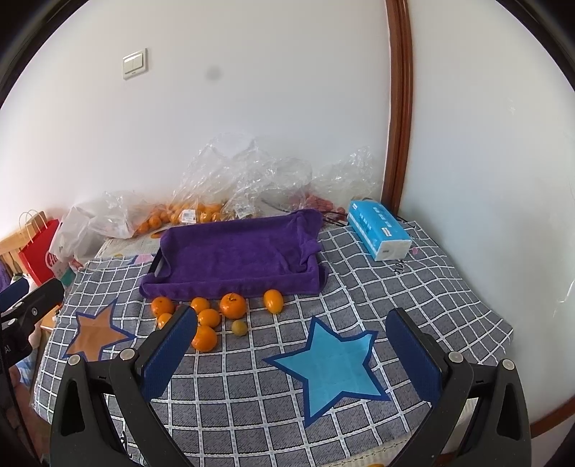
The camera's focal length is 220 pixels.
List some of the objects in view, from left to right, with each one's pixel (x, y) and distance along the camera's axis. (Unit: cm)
- orange fruit: [155, 222]; 55.0 cm
- orange fruit: [160, 305]; 31.4 cm
- orange fruit: [162, 319]; 29.4 cm
- orange fruit: [199, 304]; 32.7 cm
- orange fruit: [204, 217]; 54.7 cm
- orange fruit: [205, 340]; 27.3 cm
- orange fruit: [209, 317]; 30.8 cm
- clear plastic bag: [229, 179]; 56.6 cm
- orange fruit: [233, 306]; 31.9 cm
- purple towel: [247, 258]; 44.9 cm
- orange fruit: [273, 300]; 33.7 cm
- clear plastic bag: [359, 175]; 57.0 cm
- blue tissue pack: [382, 235]; 40.7 cm

